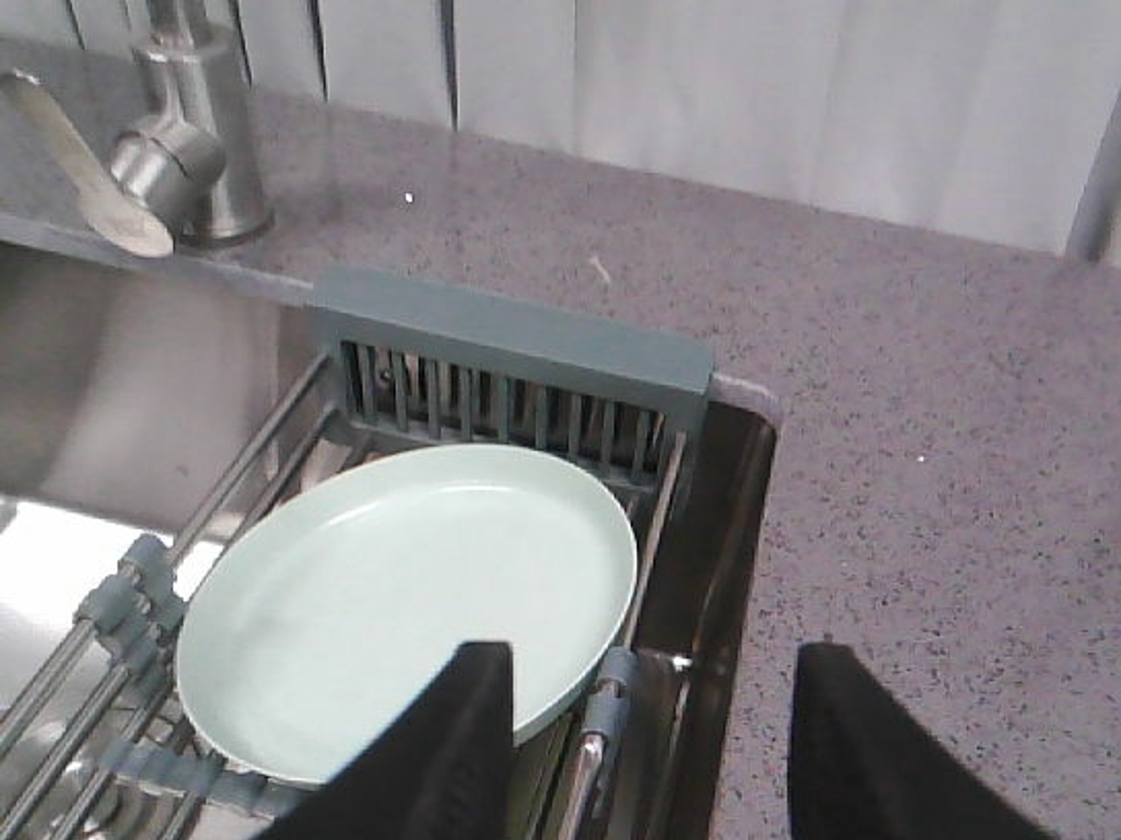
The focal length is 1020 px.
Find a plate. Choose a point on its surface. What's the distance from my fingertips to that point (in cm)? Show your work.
Where the fingertips would meet: at (658, 715), depth ~ 12.0 cm
Plate: at (336, 608), depth ~ 43.0 cm
Forward = object depth - fingertip depth = 43.0 - 12.0 = 31.0 cm
Right of the fingertips ~ -13.4 cm
Down from the fingertips ~ 3.2 cm
Straight-line distance = sqrt(forward**2 + right**2 + down**2) = sqrt(31.0**2 + (-13.4)**2 + 3.2**2) = 33.9 cm
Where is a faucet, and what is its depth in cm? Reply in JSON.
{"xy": [180, 180], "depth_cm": 45.6}
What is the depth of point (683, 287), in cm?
53.1
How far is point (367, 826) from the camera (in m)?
0.077
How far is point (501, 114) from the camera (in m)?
0.609
